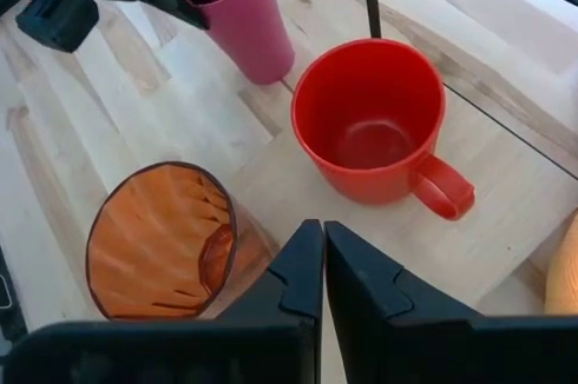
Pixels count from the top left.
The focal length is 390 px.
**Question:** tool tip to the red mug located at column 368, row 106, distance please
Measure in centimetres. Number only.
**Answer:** 19.5

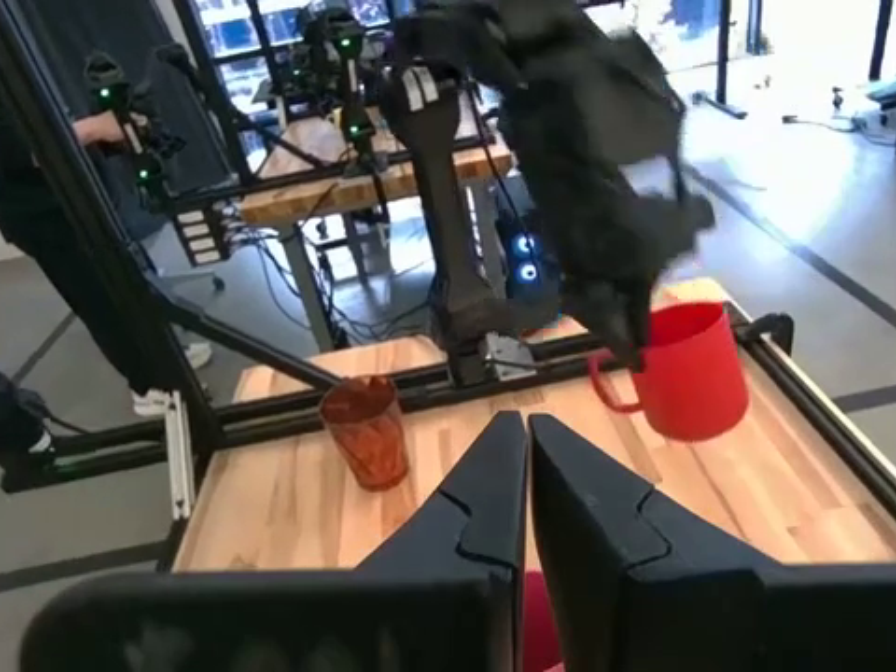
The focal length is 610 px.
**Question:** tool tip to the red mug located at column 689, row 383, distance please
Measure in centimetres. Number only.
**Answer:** 38.5

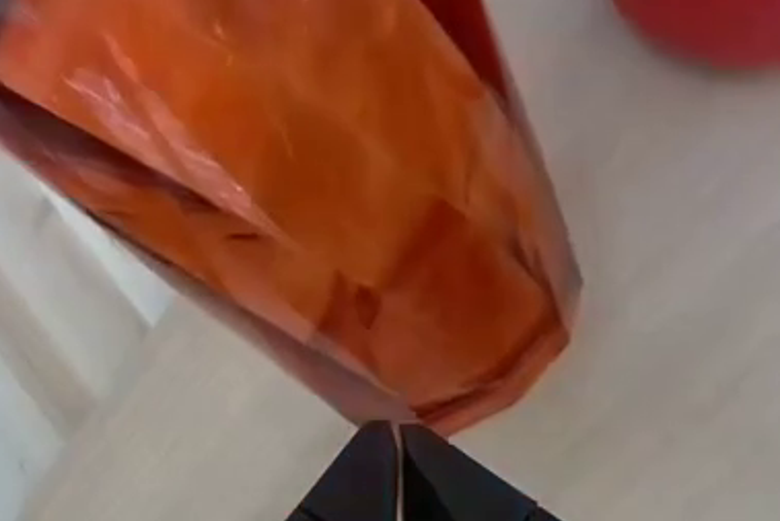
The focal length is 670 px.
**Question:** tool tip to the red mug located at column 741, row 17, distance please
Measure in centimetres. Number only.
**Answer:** 12.4

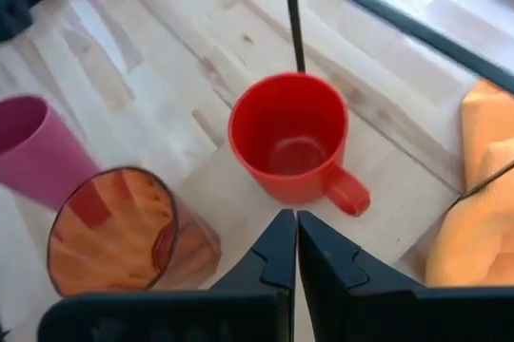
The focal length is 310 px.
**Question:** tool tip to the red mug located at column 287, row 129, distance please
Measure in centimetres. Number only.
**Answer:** 19.4

